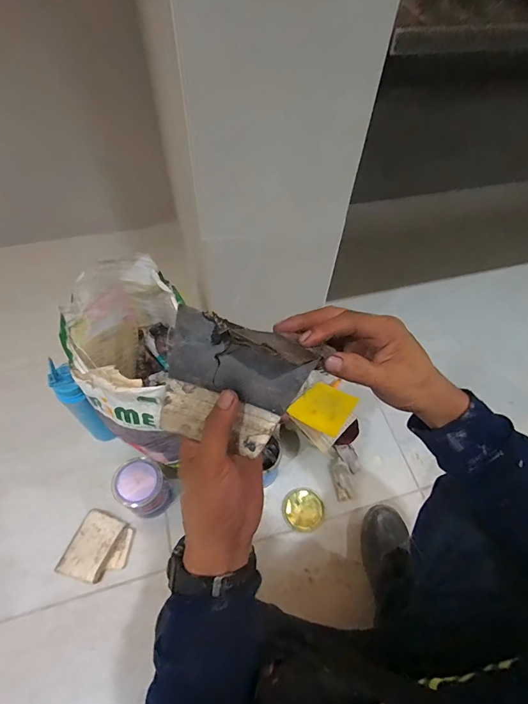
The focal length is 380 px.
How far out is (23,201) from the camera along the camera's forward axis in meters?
1.23

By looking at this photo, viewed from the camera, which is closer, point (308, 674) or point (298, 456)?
point (308, 674)

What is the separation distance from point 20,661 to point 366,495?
0.79 meters

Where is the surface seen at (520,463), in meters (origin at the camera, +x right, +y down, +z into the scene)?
(0.241, 0.105, 0.343)

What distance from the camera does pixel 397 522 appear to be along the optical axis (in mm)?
818

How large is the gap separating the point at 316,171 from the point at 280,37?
125 mm

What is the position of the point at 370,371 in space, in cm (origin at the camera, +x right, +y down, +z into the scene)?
(8.7, 1.7, 30.4)

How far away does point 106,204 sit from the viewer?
1.24m

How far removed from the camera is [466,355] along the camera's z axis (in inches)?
57.04

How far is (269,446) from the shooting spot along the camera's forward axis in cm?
94.2

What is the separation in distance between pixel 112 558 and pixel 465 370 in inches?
52.71

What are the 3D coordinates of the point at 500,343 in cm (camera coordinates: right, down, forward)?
(88.5, -2.8, 138.7)

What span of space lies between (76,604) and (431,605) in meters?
0.69

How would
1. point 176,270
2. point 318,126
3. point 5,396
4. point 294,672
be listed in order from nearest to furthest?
point 294,672
point 318,126
point 5,396
point 176,270

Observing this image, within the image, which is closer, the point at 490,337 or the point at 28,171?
the point at 28,171

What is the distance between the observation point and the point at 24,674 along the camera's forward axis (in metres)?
0.70

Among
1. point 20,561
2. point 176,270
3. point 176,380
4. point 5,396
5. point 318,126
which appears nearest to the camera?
point 176,380

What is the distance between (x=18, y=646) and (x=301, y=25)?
1.07 meters

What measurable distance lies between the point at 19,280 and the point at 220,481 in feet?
4.18

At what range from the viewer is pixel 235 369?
0.29 m

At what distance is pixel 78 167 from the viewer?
1.16 m

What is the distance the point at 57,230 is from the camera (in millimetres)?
1298
